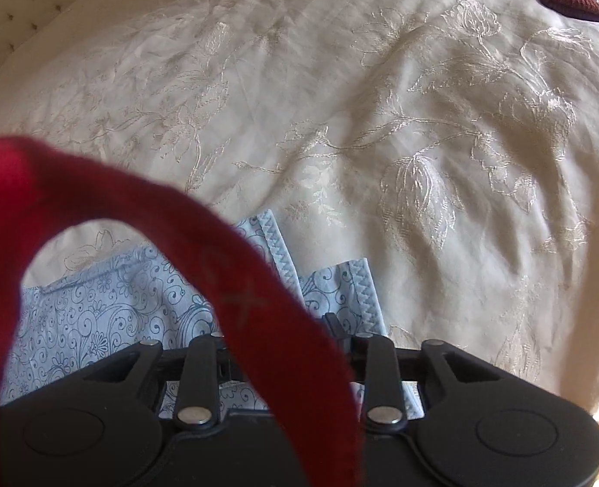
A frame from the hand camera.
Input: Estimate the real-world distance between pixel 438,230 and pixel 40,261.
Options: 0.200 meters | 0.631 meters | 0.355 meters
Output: 0.355 meters
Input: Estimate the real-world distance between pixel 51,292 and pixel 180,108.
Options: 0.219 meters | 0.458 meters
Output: 0.219 meters
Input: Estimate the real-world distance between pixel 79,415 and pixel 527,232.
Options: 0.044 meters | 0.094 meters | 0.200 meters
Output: 0.200 meters
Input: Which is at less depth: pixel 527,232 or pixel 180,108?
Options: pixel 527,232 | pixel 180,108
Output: pixel 527,232
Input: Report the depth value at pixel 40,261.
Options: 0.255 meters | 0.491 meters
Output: 0.255 meters
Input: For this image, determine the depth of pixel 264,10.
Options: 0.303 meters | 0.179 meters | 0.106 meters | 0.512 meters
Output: 0.303 meters
